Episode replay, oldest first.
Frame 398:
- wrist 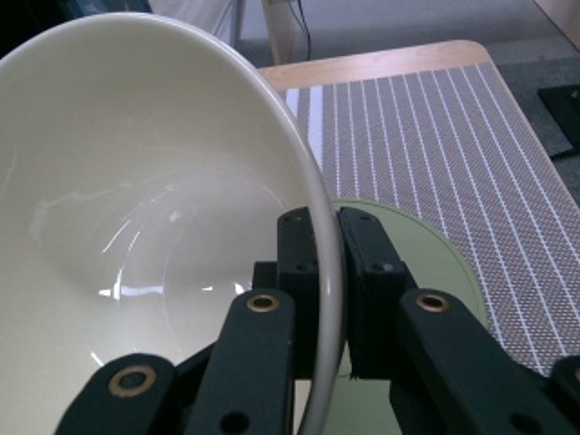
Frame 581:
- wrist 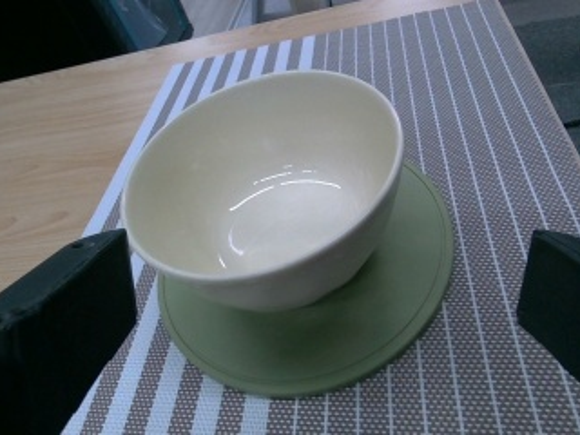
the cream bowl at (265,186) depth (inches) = 9
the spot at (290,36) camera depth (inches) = 15
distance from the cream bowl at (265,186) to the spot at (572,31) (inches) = 63
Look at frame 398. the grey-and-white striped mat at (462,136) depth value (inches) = 12
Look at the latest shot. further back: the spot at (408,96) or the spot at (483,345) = spot at (408,96)
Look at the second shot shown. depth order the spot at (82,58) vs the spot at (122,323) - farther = spot at (82,58)
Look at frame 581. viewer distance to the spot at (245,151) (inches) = 9
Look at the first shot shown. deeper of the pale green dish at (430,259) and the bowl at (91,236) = pale green dish
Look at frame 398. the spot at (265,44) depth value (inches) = 69
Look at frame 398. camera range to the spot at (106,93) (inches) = 6
